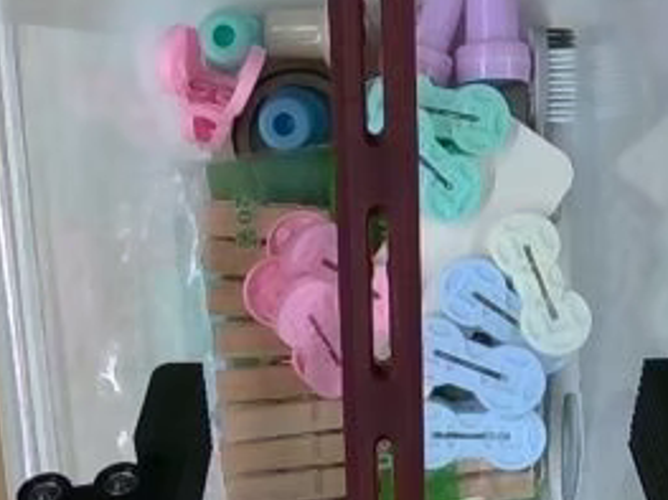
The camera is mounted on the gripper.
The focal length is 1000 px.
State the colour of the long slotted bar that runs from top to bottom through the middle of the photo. The long slotted bar is dark maroon.
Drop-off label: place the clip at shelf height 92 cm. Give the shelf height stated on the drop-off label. 92 cm
Please tell me the depth of the point at column 483, row 313 as seen from the camera. 13.9 in
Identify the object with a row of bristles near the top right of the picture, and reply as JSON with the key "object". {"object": "brush"}
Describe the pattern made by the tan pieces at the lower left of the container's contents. The tan pieces form a row of parallel horizontal strips stacked one above another.
